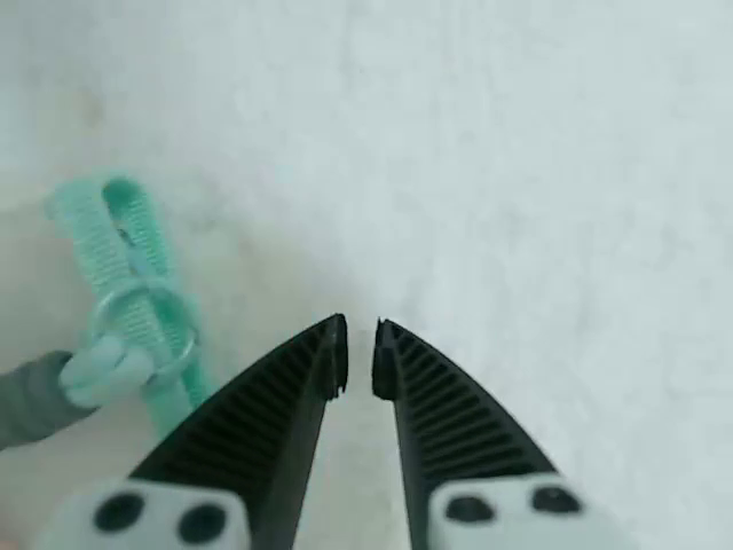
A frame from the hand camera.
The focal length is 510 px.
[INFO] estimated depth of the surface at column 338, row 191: 167 millimeters
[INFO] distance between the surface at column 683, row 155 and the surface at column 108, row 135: 186 millimeters
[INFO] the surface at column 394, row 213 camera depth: 168 millimeters
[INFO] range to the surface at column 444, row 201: 166 millimeters
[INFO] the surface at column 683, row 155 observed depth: 172 millimeters
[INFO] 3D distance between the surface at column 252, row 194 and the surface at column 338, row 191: 28 millimeters
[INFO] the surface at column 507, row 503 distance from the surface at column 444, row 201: 105 millimeters
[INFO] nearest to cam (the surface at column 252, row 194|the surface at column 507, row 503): the surface at column 507, row 503
